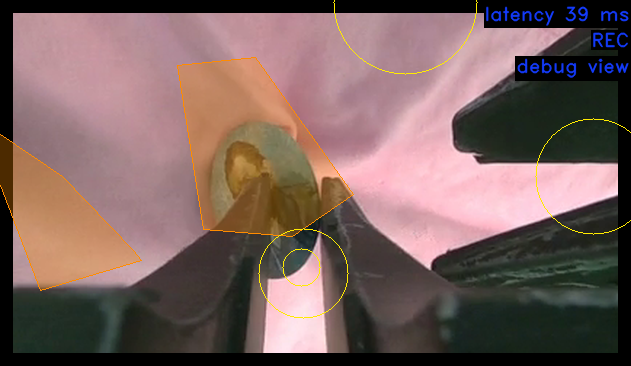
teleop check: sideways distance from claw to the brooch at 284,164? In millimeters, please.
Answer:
3 mm left.
